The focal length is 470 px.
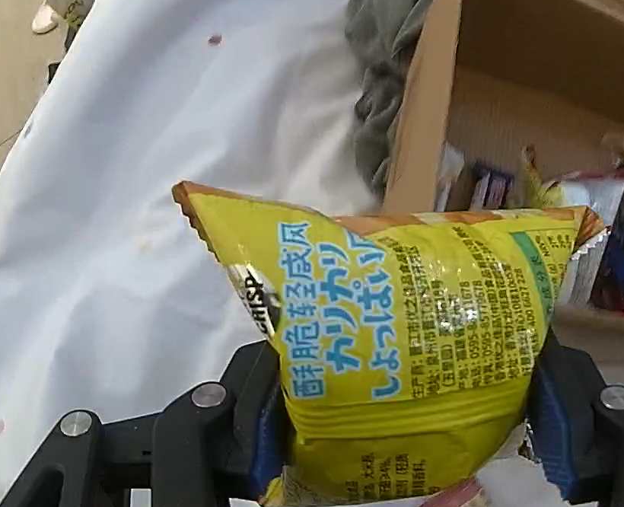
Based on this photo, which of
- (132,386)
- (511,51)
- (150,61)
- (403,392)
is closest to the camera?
(403,392)

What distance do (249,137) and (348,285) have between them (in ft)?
0.784

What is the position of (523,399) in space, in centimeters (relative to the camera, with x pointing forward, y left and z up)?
(8.9, -4.3, -3.2)

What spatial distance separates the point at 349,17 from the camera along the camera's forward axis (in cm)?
35.7

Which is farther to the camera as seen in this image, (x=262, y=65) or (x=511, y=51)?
(x=262, y=65)

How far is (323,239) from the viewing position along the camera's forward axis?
95 mm

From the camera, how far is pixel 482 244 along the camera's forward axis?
93mm

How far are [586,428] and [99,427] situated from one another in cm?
8.9

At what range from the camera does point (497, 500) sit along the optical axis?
226 mm

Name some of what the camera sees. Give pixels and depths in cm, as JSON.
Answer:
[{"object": "yellow snack bag", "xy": [402, 325], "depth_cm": 8.6}, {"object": "open cardboard box", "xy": [584, 58], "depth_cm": 25.6}, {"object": "white bedsheet", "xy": [166, 127], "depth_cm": 30.4}]

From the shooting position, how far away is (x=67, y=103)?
0.916 feet

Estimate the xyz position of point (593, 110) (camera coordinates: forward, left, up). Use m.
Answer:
(0.308, -0.220, 0.111)

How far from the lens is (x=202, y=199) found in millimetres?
104

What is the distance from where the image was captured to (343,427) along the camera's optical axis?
0.283 feet

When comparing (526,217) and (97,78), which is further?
(97,78)

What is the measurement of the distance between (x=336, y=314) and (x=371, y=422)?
2.2 centimetres

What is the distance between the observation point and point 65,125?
27.8 centimetres

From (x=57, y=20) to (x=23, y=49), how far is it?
11.4 centimetres
